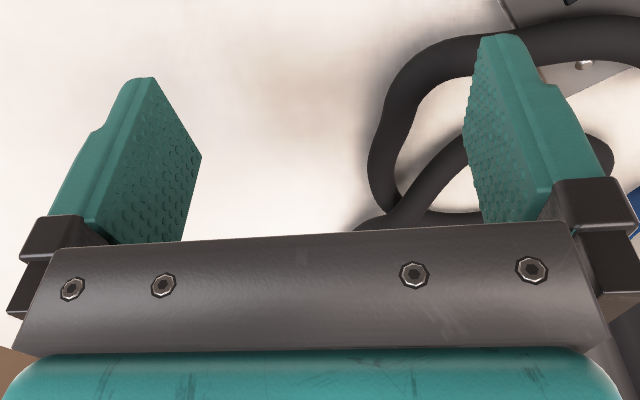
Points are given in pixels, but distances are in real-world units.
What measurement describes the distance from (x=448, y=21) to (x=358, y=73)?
0.127 feet

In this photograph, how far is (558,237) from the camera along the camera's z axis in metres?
0.06

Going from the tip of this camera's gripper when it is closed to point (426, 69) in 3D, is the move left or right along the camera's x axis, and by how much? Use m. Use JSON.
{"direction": "right", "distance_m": 0.038}

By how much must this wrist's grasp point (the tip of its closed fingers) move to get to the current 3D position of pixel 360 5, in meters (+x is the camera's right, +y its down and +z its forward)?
(0.015, -0.038, 0.011)

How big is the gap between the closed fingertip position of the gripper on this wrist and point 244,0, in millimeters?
49

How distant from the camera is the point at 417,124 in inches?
7.32

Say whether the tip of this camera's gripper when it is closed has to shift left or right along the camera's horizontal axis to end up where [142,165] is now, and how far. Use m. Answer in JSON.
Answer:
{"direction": "left", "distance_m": 0.049}

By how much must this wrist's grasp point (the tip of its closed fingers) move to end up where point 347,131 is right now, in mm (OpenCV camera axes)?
(14, -3, 63)

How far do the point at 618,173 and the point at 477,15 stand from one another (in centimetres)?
13.8

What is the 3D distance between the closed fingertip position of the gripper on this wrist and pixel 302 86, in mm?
46

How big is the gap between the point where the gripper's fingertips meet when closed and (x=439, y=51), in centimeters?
4.8

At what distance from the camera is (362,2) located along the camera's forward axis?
0.453 feet

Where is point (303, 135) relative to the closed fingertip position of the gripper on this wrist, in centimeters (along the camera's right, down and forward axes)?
(-0.8, -0.1, 6.6)

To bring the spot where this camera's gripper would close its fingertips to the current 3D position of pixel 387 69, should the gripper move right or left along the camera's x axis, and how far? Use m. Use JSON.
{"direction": "right", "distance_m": 0.028}

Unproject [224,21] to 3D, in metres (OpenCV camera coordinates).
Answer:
(-0.035, -0.066, 0.145)

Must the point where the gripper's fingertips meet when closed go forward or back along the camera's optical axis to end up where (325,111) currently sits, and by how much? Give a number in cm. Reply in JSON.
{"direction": "forward", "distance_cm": 5.3}

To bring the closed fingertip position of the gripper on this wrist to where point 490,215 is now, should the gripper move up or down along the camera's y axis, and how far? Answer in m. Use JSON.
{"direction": "down", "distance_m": 0.035}

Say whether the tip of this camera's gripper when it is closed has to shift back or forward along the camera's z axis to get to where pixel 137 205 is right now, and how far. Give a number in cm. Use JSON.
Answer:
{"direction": "back", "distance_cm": 2.3}

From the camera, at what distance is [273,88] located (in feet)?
0.56

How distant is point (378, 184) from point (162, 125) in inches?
4.45
